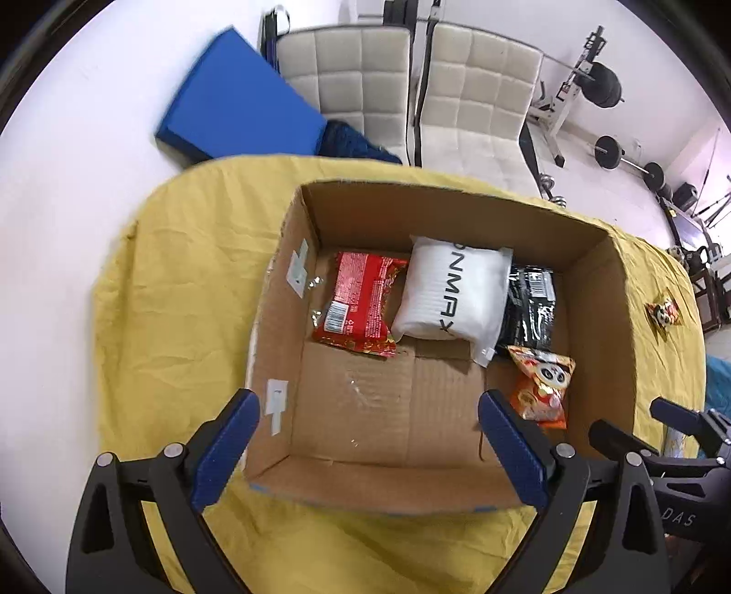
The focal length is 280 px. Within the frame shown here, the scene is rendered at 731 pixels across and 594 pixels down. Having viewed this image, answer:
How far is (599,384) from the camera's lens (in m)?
0.214

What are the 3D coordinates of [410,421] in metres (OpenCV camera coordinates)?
(0.044, 0.115, 0.261)

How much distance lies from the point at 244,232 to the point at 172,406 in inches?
8.66

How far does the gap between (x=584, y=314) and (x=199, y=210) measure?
497 millimetres

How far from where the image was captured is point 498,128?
2.648 ft

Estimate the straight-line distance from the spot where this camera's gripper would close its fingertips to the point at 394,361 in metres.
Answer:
0.154

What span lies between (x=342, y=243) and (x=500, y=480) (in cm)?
29.3

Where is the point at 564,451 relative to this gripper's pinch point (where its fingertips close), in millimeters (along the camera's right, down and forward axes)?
(66, 14, -64)

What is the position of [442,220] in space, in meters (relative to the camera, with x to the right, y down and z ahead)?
(0.074, -0.082, 0.262)

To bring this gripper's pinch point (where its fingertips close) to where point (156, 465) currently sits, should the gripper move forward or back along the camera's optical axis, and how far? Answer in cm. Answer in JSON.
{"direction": "back", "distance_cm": 7.1}

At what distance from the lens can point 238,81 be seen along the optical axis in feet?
1.278

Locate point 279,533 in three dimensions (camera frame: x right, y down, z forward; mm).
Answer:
(-83, 221, 198)

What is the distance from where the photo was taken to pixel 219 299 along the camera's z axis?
0.282 metres

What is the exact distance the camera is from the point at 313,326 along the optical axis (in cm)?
28.5

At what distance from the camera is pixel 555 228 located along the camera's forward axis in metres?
0.235

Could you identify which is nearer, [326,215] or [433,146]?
[326,215]

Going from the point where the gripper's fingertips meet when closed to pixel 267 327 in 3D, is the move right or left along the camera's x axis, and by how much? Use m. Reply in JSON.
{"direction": "left", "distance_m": 0.073}

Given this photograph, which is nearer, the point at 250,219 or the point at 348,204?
the point at 348,204

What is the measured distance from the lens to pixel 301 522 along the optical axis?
205 millimetres

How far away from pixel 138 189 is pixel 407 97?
738 millimetres

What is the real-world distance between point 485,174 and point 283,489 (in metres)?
0.923

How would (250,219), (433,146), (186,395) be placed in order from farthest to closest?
(433,146), (250,219), (186,395)

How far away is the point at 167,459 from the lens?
0.207 ft

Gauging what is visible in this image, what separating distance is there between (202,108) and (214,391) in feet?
1.496

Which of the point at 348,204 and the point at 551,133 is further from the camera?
the point at 551,133

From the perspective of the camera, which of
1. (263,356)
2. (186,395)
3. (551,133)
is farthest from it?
(551,133)

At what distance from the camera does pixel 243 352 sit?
0.876ft
